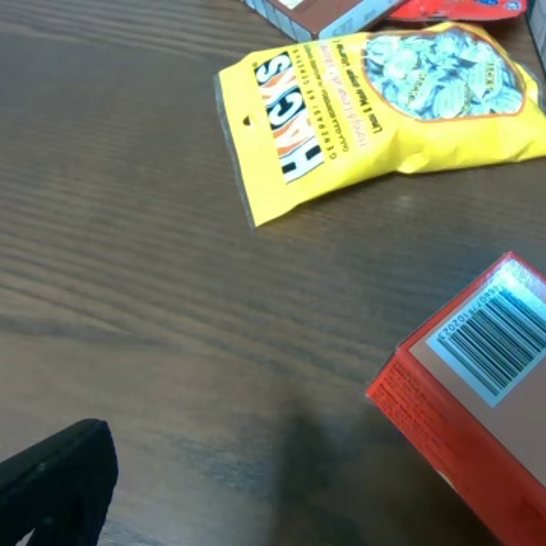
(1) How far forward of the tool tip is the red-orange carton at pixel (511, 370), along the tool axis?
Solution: 5.4 cm.
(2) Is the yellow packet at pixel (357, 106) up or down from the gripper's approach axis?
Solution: Up.
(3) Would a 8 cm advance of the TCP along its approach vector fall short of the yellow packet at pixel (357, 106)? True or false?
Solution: True.
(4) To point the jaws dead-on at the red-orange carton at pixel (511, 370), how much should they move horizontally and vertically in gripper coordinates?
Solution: 5.6 cm to the right; 2.3 cm down.
